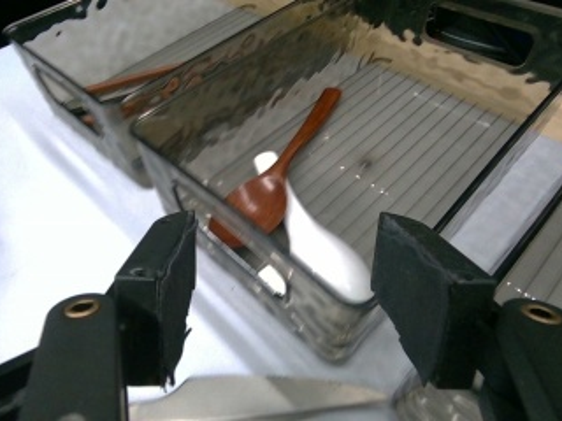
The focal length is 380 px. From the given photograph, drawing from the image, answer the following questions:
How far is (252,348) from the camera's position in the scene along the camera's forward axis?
0.661ft

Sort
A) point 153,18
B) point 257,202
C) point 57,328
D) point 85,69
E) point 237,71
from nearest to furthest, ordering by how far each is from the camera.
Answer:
1. point 57,328
2. point 257,202
3. point 237,71
4. point 85,69
5. point 153,18

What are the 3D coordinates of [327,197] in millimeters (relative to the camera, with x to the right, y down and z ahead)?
(31, -9, 263)

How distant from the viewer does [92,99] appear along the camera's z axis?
0.216 meters

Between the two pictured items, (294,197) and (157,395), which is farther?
(294,197)

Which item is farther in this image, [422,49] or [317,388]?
[422,49]

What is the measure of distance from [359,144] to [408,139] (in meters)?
0.038

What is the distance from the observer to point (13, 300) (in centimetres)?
21.8

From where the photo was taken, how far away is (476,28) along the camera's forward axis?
0.302m

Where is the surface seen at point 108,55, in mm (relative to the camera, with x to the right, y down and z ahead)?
(-163, -146, 344)

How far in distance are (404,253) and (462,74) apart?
0.950 ft

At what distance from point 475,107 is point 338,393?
0.833 feet

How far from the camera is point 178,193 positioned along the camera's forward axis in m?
0.206

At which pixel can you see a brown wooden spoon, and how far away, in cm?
(274, 181), 25.0 cm

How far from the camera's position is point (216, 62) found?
252 mm

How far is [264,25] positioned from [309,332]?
206 millimetres

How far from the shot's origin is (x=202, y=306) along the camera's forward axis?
0.708 feet

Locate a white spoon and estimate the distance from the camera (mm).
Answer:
(318, 239), 231 mm

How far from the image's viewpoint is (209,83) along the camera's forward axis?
0.238m
